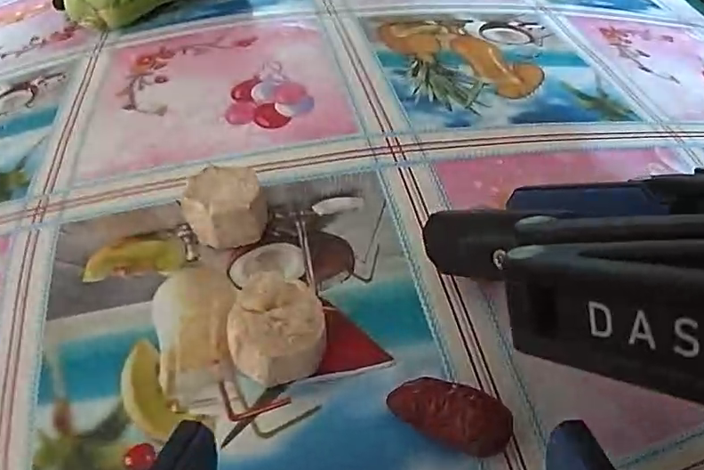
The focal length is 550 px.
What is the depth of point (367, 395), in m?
0.145
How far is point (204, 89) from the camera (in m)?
0.236
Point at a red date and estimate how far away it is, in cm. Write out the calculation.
Position in the image: (456, 416)
Edge pixels: (390, 394), (511, 434)
Size in pixels = √((511 - 390)² + (434 - 394)²) = 127 px
Physical size ≈ 3.2 cm
Distance = focal length × physical size / size in pixels = 550 × 3.2 / 127 = 13.9 cm
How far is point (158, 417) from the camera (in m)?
0.137
